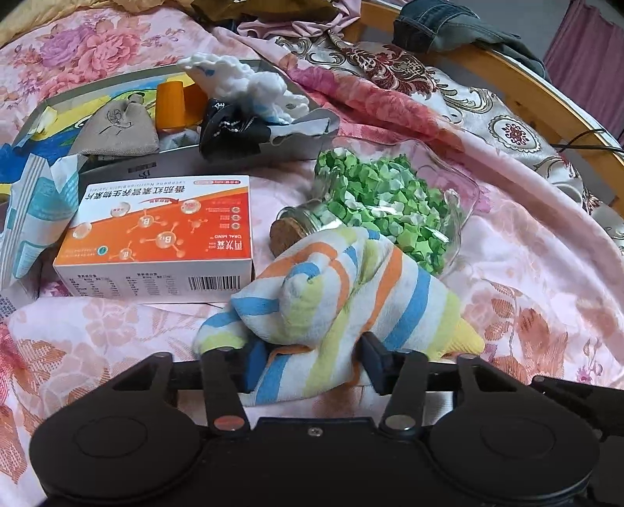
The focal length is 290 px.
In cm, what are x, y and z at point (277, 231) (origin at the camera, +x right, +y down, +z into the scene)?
(-2.4, -2.4, 18.7)

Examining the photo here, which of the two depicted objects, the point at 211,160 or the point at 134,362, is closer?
the point at 134,362

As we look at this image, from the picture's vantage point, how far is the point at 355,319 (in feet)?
0.47

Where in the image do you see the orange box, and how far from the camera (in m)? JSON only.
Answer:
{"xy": [164, 230], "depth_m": 0.153}

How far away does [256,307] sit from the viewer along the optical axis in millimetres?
123

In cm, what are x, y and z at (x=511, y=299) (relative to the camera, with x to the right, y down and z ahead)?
(15.5, 2.4, 19.2)

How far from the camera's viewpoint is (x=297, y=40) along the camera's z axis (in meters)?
0.44

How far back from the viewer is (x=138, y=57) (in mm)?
363

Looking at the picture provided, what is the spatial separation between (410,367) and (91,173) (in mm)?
237

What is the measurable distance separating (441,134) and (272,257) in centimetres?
24.6

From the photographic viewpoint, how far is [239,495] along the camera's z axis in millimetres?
39

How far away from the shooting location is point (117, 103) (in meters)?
0.18

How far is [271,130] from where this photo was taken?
0.685ft

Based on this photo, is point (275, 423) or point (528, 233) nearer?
point (275, 423)

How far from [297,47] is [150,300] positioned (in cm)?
52.4

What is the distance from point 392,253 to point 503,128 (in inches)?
12.78

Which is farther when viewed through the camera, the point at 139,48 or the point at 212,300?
the point at 139,48

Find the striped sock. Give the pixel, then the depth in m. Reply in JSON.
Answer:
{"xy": [343, 289], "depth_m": 0.133}

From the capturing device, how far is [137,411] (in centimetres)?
5.6
